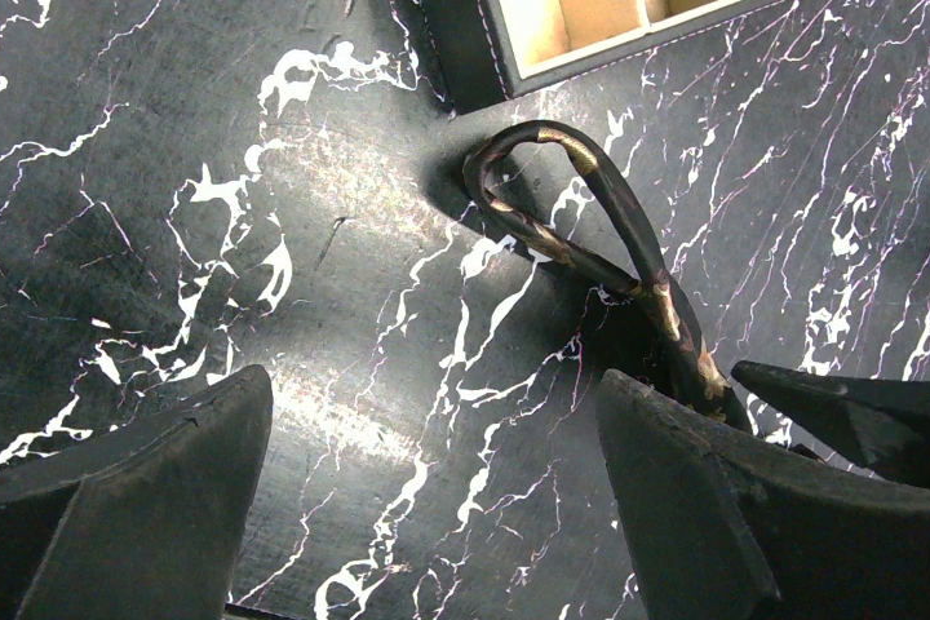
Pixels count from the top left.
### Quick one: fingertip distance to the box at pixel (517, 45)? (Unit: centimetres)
Around 12.2 centimetres

